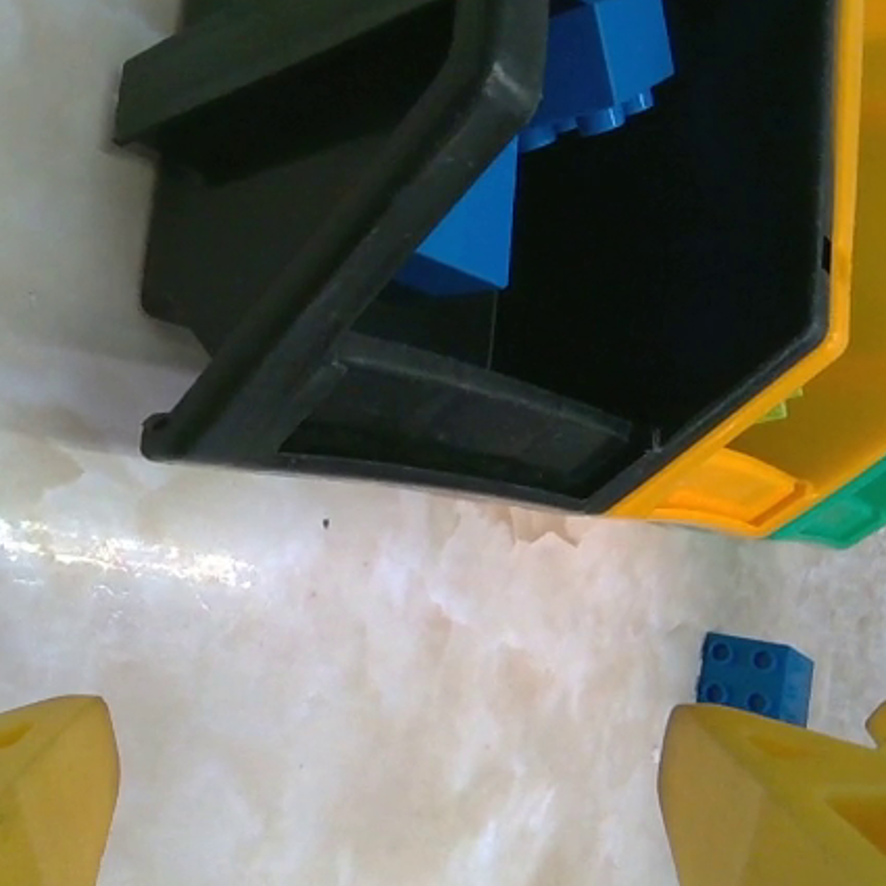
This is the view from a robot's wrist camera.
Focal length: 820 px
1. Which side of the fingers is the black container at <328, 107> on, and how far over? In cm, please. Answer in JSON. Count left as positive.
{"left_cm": 0.8}
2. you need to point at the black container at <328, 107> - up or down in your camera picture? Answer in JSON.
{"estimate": "up"}
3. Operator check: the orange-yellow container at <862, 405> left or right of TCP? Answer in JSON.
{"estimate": "right"}
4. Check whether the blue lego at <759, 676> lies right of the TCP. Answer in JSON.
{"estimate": true}
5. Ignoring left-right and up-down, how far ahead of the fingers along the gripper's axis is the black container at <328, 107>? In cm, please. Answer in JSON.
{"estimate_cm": 4.7}
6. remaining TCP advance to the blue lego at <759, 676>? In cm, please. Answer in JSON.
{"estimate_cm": 18.0}
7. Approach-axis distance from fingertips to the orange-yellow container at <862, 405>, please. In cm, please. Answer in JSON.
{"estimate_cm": 17.2}
